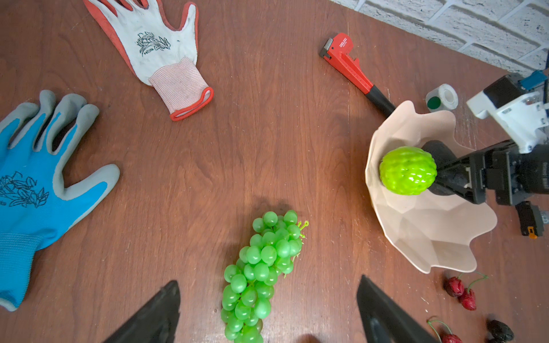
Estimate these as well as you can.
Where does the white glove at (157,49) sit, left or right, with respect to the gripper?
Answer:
Left, judging by the image.
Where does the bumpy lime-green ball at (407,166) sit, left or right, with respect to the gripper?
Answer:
Right, judging by the image.
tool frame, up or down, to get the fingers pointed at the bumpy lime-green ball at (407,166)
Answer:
Move the gripper down.
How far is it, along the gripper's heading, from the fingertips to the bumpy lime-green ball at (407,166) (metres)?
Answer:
I'd say 0.214 metres.
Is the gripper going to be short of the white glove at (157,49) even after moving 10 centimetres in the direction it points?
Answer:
Yes.
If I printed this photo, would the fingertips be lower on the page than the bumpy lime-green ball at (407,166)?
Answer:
Yes.
